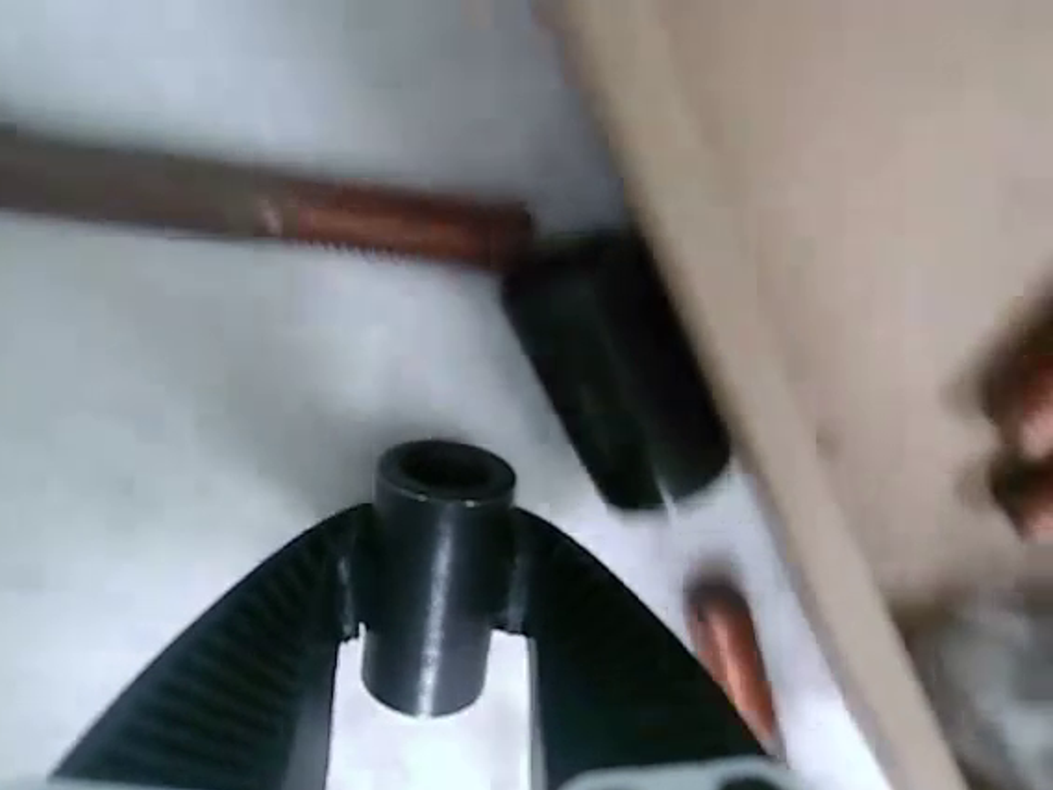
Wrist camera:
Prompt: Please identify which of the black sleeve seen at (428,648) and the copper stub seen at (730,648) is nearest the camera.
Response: black sleeve

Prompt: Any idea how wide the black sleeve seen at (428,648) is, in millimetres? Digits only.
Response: 26

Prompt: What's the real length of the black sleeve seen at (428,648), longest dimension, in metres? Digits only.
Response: 0.041

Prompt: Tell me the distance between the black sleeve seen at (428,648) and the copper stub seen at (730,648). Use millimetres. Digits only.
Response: 56

